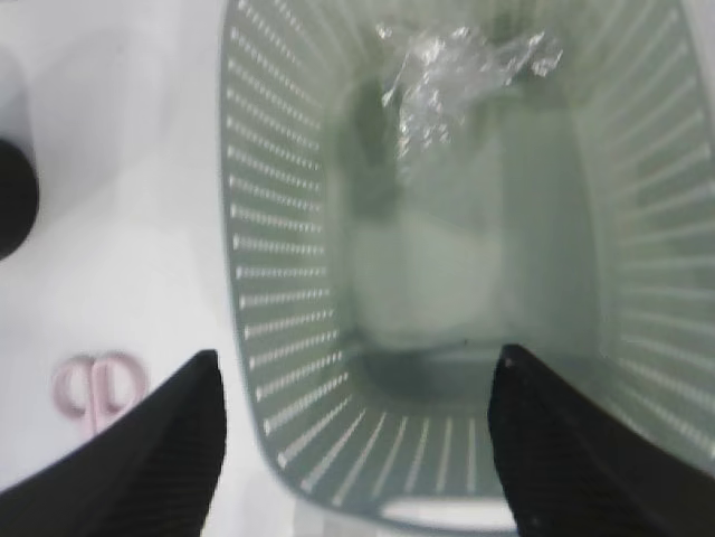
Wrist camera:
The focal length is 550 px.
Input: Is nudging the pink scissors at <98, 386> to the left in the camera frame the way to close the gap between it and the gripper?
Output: No.
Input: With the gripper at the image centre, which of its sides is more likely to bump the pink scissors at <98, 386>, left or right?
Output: Left.
